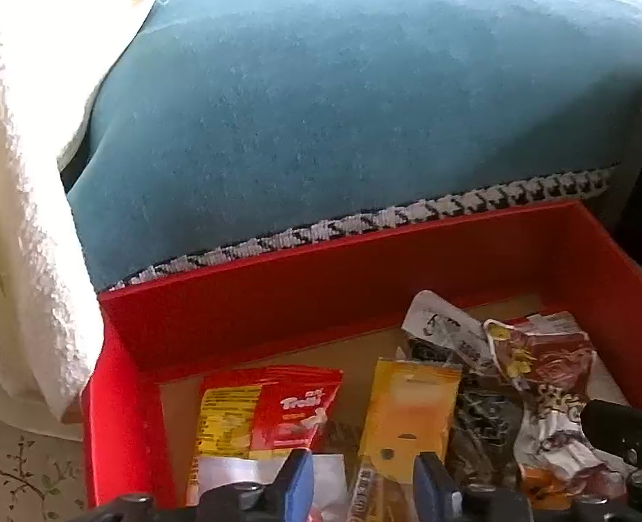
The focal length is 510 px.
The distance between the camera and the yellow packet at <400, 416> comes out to 230 mm.
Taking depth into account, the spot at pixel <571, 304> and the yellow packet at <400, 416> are 143 mm apart.
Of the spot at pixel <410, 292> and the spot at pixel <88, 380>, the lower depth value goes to the spot at pixel <88, 380>.
